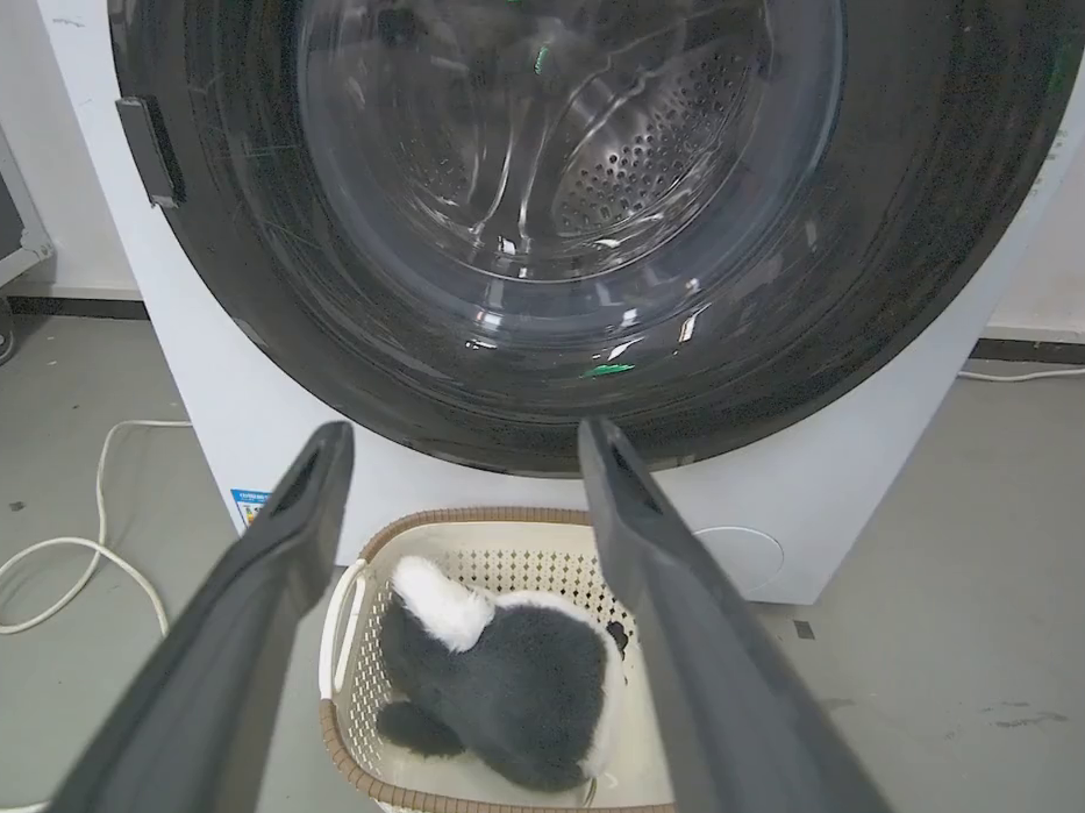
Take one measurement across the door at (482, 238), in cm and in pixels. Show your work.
Physical size ≈ 47.5 cm
Endpoints: (177, 238), (1000, 238)
Apparent size = 1000 - 177 = 823 px
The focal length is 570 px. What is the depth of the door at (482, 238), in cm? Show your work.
Depth = focal length · physical size / apparent size = 570 · 47.5 / 823 = 32.9 cm
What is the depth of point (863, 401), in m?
0.413
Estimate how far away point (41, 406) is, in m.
0.929
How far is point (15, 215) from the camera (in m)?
0.995
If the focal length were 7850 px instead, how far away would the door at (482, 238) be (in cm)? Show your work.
Depth = focal length · physical size / apparent size = 7850 · 47.5 / 823 = 453.1 cm
